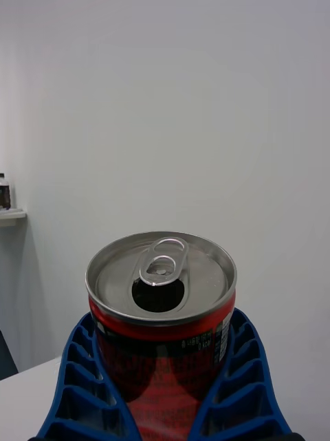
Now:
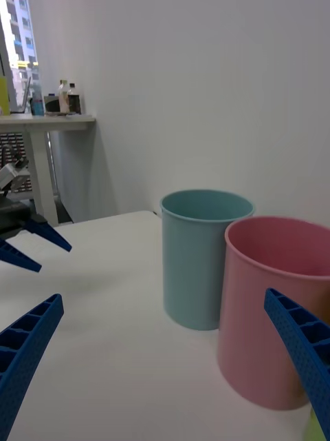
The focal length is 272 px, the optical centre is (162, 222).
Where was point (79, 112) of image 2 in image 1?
[8, 206]
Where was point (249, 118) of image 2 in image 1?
[236, 257]
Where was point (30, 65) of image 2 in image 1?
out of view
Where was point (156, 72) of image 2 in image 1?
[98, 176]
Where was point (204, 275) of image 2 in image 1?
out of view
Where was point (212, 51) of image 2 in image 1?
[172, 161]
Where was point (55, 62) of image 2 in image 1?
out of view
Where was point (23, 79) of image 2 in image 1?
out of view
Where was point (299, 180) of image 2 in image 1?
out of view
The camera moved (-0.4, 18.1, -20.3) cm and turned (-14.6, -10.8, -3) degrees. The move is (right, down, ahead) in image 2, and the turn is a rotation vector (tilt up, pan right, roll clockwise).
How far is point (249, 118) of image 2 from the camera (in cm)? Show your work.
Same point in image 1: (236, 257)
Lens distortion: small
Without the rotation = (236, 257) rotated by (14.6, 10.8, 3) degrees = (295, 193)
Shift in y = 193 - 118 = 75 px
Pixels from centre = 193 - 222 = -29 px
Depth = (focal length × move down - pixels from centre × move ahead) / shift = (272 × 18.1 - (-29) × (-20.3)) / 75 = (4923.2 - 588.7) / 75 = 4334.5 / 75 = 57.8 cm
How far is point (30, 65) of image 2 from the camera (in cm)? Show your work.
Same point in image 1: out of view, so can't triangulate
Depth ≈ 269.6 cm
